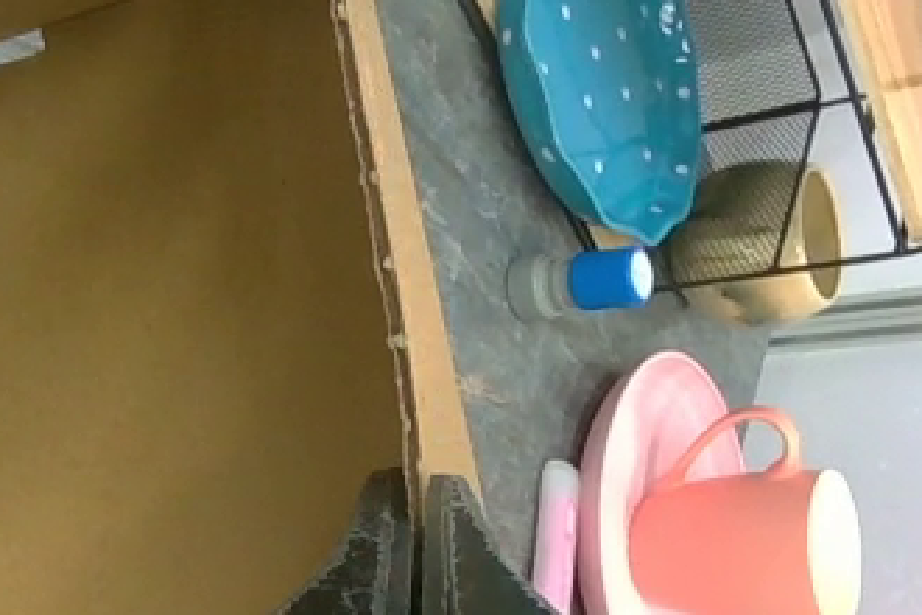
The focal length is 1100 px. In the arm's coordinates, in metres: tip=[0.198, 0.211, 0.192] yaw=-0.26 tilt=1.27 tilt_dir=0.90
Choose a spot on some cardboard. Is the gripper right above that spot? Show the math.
Cardboard: pixel (43, 356)
Going straight down, the gripper lands at: (187, 508)
Error right in the image ≈ -0.014 m
Error up in the image ≈ 0.025 m
Image right, in the arm's axes = (cos(yaw), sin(yaw)) = (cos(-0.26), sin(-0.26)) = (0.966, -0.257)
Image up, in the arm's axes = (-sin(yaw), cos(yaw)) = (0.257, 0.966)
Move = error right × image right + error up × image up = -0.014 × (0.966, -0.257) + 0.025 × (0.257, 0.966) = (-0.007, 0.028) m
Goal = tip + move = (0.198, 0.211) + (-0.007, 0.028) = (0.191, 0.239) m
Distance to move = √((-0.007)² + 0.028²) = 0.029 m
Lined up (within 0.02 m)? 0.029 ≥ 0.02, so no
